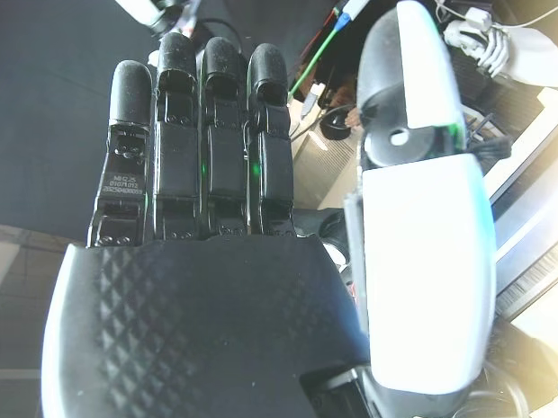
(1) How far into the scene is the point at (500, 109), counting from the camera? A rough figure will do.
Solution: 143 cm.
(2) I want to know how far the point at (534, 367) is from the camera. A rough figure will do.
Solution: 30 cm.
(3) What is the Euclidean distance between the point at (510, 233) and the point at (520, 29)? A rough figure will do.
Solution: 73 cm.
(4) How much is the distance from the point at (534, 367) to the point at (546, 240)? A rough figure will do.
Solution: 15 cm.
